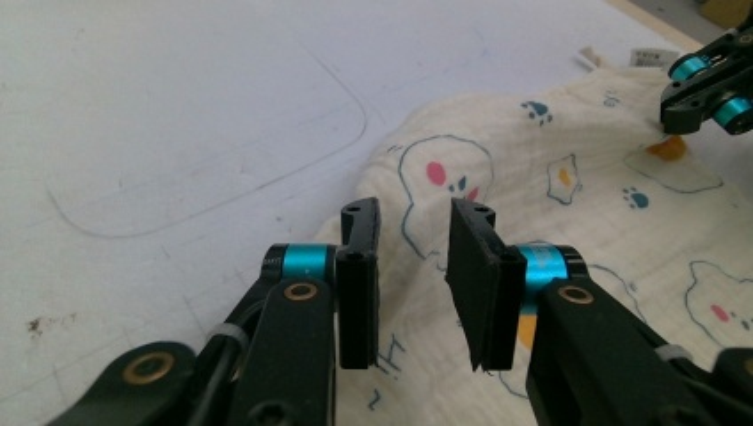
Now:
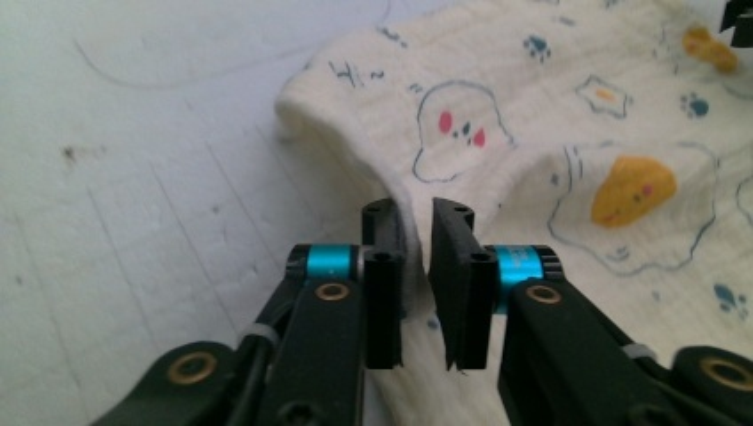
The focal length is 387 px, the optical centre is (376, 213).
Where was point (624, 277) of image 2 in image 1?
hidden
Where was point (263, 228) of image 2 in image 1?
hidden
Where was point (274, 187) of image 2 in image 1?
hidden
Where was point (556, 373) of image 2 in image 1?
on the gripper
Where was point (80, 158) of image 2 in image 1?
[47, 331]
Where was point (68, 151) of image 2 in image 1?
[34, 324]
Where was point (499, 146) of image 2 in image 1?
hidden
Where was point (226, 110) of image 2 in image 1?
[205, 256]
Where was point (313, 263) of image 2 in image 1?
on the gripper
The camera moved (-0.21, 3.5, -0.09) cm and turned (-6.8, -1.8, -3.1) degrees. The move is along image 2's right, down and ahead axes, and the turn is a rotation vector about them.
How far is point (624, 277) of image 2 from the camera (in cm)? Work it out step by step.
Same point in image 1: hidden, so can't triangulate
Estimated depth: about 14.4 cm
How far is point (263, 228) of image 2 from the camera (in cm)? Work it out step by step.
Same point in image 1: hidden, so can't triangulate
Estimated depth: about 12.9 cm
